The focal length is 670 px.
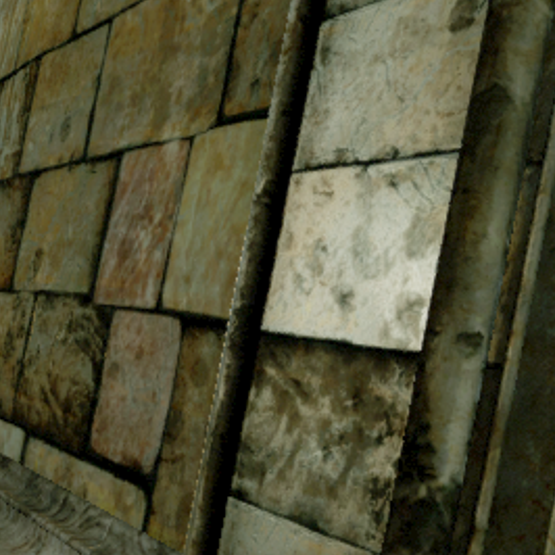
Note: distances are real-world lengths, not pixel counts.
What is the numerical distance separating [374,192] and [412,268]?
175mm

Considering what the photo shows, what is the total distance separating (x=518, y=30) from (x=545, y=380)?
500mm

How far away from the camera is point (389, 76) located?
1.21 m

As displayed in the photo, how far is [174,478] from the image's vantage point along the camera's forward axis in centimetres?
173

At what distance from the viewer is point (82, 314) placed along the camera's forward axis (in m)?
2.38

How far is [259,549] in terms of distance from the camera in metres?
1.16

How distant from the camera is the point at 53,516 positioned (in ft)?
6.99

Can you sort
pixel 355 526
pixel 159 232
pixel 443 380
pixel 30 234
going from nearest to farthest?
pixel 443 380
pixel 355 526
pixel 159 232
pixel 30 234

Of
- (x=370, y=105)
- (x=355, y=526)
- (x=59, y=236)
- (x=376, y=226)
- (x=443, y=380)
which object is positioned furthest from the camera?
(x=59, y=236)

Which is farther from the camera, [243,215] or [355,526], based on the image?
[243,215]

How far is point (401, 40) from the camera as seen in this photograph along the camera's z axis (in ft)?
3.96

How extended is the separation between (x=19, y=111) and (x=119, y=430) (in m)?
1.82

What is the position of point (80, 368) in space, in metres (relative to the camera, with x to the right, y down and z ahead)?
(-0.61, 0.31, 2.30)

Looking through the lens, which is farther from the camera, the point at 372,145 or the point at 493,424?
the point at 372,145

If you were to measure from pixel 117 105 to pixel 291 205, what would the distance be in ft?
4.44

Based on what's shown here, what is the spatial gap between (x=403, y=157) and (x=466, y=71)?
16 cm

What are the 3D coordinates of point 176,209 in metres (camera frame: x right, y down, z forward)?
(-0.26, -0.17, 2.04)

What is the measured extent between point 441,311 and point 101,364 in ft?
4.88

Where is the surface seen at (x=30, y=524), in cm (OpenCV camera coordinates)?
(-75, 78, 218)

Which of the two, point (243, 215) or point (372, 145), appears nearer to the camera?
point (372, 145)

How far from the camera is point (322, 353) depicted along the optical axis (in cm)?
116

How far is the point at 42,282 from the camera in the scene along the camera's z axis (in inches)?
107

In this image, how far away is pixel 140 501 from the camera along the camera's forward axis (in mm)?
1825
